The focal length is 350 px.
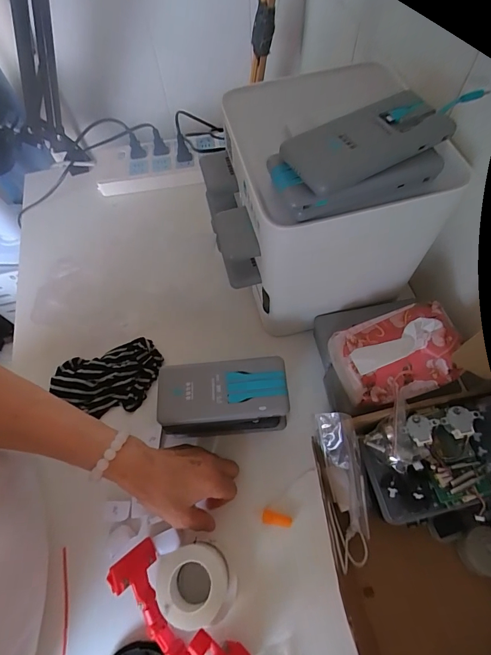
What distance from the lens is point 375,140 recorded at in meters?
0.30

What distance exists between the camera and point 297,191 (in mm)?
297

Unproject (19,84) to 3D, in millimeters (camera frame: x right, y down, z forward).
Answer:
(-424, -456, 662)

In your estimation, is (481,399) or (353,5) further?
(353,5)

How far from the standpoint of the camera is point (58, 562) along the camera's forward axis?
1.311 ft

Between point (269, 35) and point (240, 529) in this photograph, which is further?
point (269, 35)

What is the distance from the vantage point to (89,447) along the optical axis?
316 millimetres

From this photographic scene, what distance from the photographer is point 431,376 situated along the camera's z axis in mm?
397

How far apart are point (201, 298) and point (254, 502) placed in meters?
0.27

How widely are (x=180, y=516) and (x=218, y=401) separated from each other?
11.7cm

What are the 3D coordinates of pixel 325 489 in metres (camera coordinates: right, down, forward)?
(0.088, 0.179, 0.391)

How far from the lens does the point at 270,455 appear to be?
0.44 m

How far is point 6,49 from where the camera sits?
24.30 inches

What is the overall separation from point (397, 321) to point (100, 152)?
1.999ft

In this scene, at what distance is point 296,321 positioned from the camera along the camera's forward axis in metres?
0.49

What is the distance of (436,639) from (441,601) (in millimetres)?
32

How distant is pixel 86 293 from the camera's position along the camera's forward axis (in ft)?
1.51

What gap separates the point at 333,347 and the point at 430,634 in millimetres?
297

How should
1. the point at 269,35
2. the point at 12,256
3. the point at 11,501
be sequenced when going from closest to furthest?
the point at 11,501 < the point at 269,35 < the point at 12,256

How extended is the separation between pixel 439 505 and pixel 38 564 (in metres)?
0.39

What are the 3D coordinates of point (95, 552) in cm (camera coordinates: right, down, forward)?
(-17.1, 25.7, 40.4)

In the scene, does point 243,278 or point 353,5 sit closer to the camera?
point 243,278

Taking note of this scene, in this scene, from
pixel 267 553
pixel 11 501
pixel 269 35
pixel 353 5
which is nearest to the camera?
pixel 11 501
